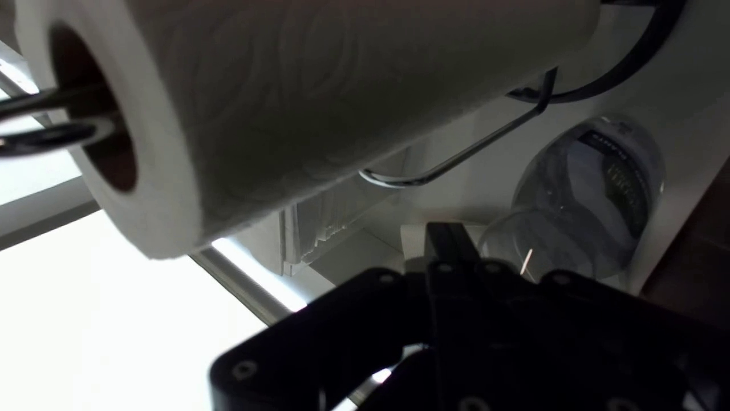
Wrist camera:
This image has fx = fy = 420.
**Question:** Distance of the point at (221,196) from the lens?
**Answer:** 8.7 cm

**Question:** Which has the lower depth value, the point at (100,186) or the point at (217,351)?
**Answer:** the point at (100,186)

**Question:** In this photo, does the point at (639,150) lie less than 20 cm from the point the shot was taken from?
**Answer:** no

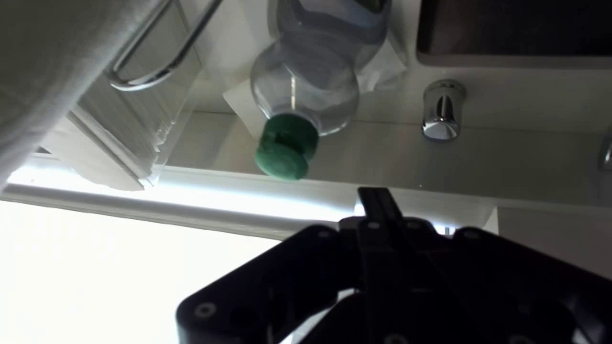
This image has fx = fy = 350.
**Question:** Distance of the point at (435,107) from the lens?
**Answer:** 39.7 cm

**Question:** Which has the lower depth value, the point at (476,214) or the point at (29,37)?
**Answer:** the point at (29,37)

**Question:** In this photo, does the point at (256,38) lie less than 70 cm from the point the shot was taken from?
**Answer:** yes

